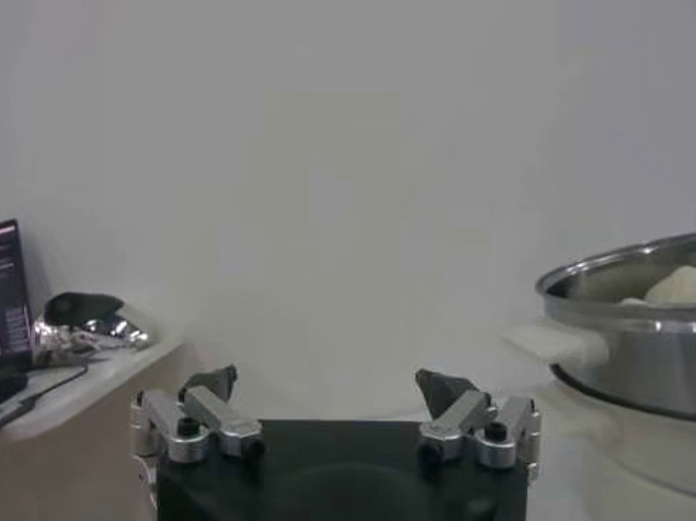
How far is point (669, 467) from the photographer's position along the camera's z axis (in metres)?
0.32

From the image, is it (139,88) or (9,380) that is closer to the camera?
(9,380)

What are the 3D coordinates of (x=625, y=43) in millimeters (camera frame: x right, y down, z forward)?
(395, -310, 695)

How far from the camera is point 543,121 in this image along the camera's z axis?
0.71 metres

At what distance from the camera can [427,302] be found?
73.6cm

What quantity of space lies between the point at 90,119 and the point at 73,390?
45.7cm

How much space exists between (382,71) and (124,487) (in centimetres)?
82.6

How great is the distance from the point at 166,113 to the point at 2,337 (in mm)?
461

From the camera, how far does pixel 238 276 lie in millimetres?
746

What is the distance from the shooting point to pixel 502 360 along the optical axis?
0.74 meters

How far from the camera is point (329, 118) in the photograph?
2.364ft

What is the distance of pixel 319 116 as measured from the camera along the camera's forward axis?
0.72 meters

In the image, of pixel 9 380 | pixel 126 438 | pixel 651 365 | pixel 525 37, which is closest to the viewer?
pixel 651 365

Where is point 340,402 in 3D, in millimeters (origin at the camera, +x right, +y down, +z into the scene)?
(-13, 231, 756)

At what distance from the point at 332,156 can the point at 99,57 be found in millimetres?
416

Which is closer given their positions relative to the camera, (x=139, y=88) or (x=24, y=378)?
(x=24, y=378)

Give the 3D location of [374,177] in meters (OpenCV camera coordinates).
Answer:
(0.040, -0.127, 0.724)

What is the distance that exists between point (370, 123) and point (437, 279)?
26.0cm

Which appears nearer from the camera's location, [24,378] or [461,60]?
[24,378]

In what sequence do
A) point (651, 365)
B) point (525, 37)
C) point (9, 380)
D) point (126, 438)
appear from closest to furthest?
1. point (651, 365)
2. point (9, 380)
3. point (525, 37)
4. point (126, 438)

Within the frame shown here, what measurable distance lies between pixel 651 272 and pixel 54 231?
0.85 meters

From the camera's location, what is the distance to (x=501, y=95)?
2.325ft

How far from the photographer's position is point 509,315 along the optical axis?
732mm
